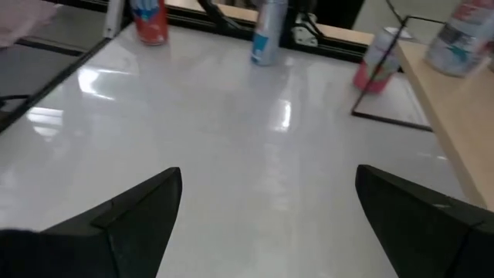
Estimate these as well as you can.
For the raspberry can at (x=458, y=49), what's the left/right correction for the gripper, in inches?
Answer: 9 inches to the right
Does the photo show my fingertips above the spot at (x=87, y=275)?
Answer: yes
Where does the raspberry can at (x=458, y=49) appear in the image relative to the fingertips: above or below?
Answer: above
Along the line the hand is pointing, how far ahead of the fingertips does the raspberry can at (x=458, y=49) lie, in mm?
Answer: 203 millimetres
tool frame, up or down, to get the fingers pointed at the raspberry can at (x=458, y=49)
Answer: up
